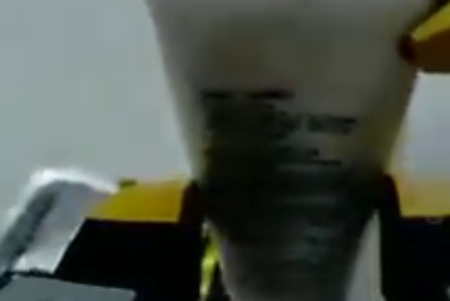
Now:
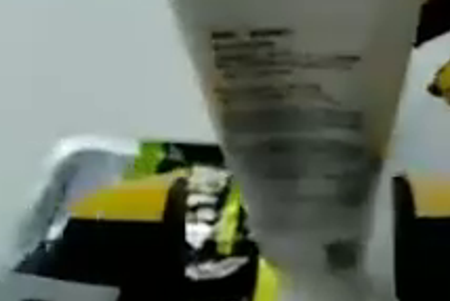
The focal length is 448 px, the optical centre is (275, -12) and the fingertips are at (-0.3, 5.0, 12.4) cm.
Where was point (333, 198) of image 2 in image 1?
[313, 262]
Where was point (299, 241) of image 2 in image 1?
out of view
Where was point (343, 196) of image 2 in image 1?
[324, 260]
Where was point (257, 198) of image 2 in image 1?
[235, 260]
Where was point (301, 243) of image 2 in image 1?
out of view
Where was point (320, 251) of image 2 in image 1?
out of view
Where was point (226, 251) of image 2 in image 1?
out of view
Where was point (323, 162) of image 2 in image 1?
[307, 225]
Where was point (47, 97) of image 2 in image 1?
[32, 121]
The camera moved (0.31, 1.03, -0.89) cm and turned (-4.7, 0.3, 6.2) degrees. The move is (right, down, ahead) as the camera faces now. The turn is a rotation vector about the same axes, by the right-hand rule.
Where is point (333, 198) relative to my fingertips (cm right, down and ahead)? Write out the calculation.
Same point in image 1: (313, 262)
Lens distortion: too large to triangulate
Depth ≈ 13.1 cm
Right of the camera ≈ 1.8 cm
Down from the camera ≈ 6.7 cm
From the fingertips = (right, down, depth) - fingertips = (1.8, 6.7, 13.1) - (-0.3, 5.0, 12.4) = (2.1, 1.7, 0.7) cm
If I closed now, would that point be between the fingertips? maybe
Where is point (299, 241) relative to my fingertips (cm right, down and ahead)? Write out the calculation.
Same point in image 1: out of view, so can't triangulate
Depth ≈ 15.2 cm
Right of the camera ≈ 0.9 cm
Down from the camera ≈ 9.7 cm
From the fingertips = (right, down, depth) - fingertips = (0.9, 9.7, 15.2) - (-0.3, 5.0, 12.4) = (1.2, 4.7, 2.8) cm
If I closed now, would that point be between the fingertips? no
